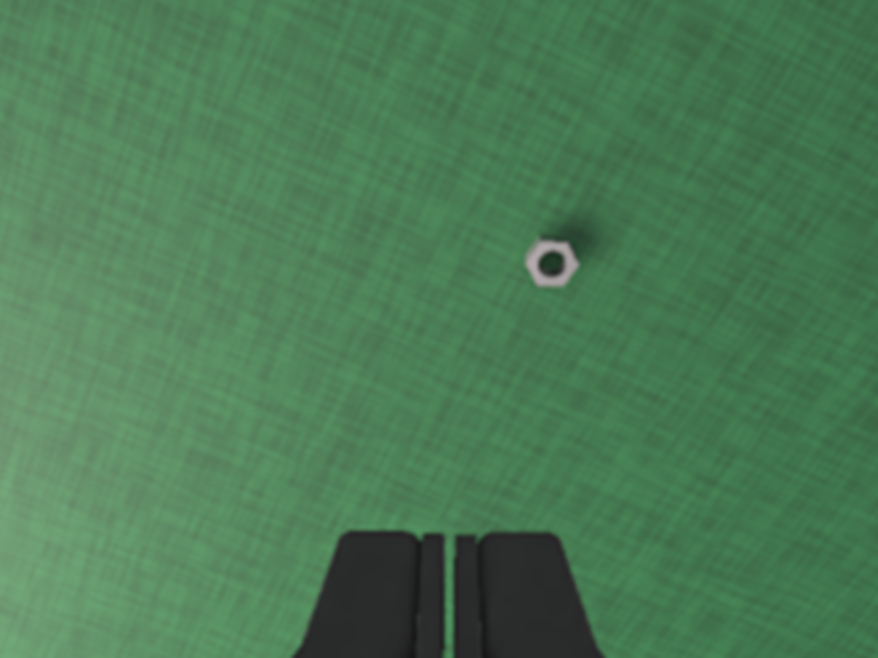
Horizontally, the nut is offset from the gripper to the right.
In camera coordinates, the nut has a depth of 297 mm.
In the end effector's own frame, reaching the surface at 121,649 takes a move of 117 mm to the left, 191 mm down and 193 mm forward.
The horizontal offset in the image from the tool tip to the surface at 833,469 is 122 mm to the right.
